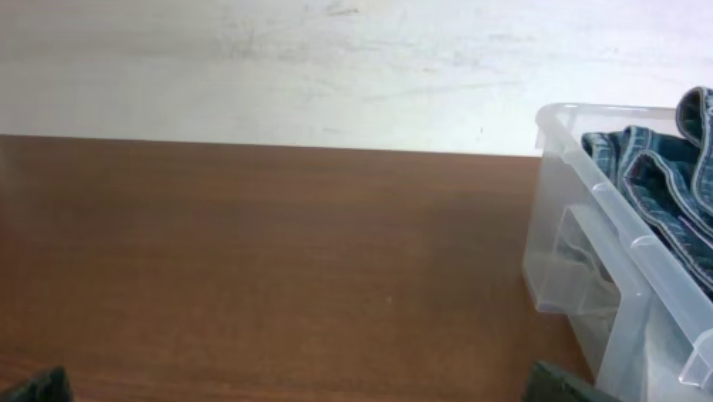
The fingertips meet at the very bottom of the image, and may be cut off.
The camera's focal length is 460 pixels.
Prompt: How far does the garment near (685, 176) sit to either side of the jaws in centimetres? Count right as positive.
Response: 24.0

Prompt: depth of the garment near (685, 176)
(in centimetres)
Response: 28.6

